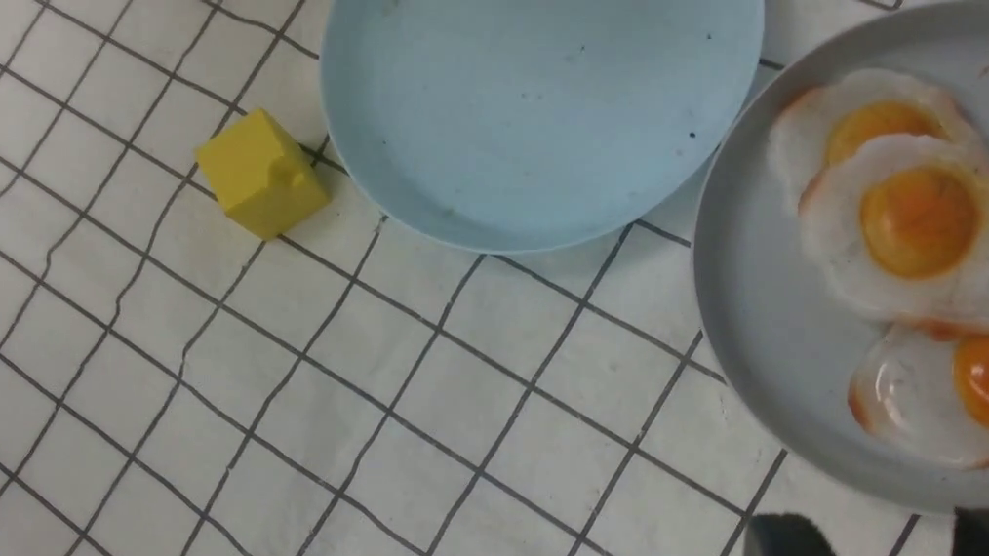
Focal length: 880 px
How wide is the yellow cube located at (260,174) where the fingers would close on it?
=> 0.042 metres.
